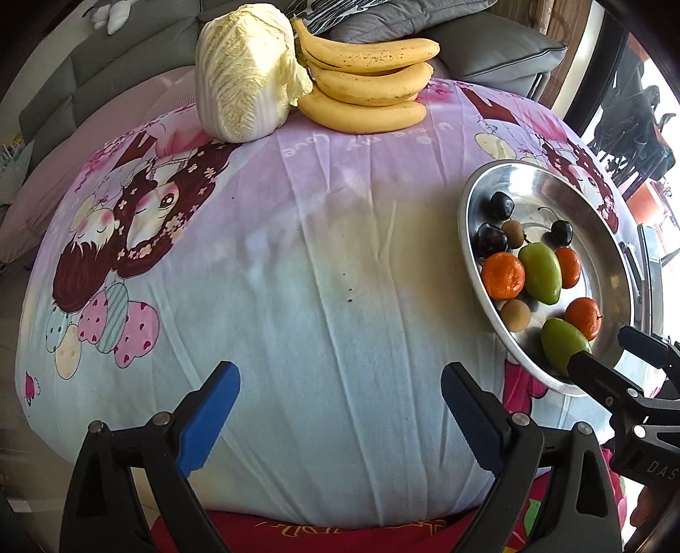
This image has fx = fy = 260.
The camera's distance to the surface at (x=352, y=486) comes out to 13.6 centimetres.
The surface at (x=463, y=249) lies at a distance from the surface at (x=307, y=348) of about 12.9 centimetres.
The depth at the surface at (x=297, y=115) is 27.3 centimetres.
The camera's distance to the surface at (x=417, y=392) comes out to 15.8 centimetres.
The surface at (x=307, y=348) has a depth from the camera of 17.3 centimetres.
distance from the surface at (x=297, y=115) to the surface at (x=352, y=486) is roughly 38.1 centimetres
